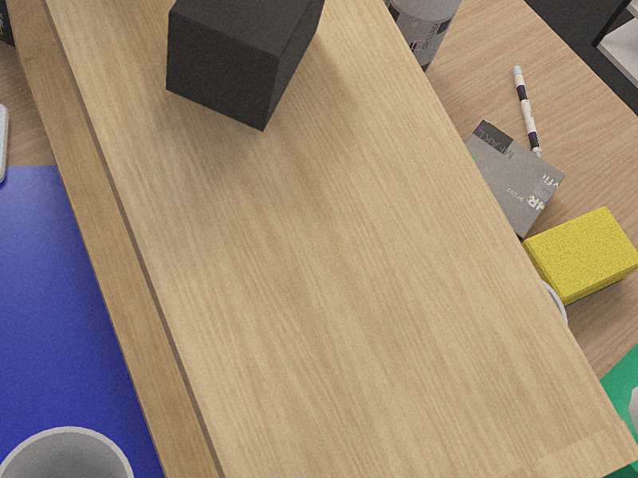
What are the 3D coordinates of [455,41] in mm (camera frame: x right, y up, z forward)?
(129, 186, 759)

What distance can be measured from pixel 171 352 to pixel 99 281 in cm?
7.3

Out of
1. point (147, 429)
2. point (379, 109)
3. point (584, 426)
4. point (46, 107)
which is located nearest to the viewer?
point (584, 426)

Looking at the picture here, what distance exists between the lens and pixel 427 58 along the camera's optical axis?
27.12 inches

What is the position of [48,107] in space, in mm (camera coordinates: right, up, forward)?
(-209, 102, 624)

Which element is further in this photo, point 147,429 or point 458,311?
point 147,429

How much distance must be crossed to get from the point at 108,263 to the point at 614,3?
1.916 metres

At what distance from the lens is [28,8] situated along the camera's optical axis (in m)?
0.590

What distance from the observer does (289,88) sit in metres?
0.378

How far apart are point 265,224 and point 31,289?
0.295 m

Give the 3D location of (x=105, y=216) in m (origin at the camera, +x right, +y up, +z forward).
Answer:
(-0.156, 0.017, 0.592)

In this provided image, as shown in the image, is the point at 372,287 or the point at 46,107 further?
the point at 46,107

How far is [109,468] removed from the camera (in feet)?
1.596

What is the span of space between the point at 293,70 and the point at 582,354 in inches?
7.11

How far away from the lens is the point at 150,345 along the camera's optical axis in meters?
0.555

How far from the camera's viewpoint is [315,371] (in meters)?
0.319

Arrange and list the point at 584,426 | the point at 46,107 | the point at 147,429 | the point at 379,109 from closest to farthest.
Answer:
the point at 584,426
the point at 379,109
the point at 147,429
the point at 46,107

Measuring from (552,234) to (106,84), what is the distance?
40.0 cm

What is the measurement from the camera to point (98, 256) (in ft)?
1.893

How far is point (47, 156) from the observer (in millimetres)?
625

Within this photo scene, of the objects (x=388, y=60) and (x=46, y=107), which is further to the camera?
(x=46, y=107)

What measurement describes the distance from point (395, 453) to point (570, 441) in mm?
74

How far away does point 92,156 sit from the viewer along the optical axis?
24.08 inches
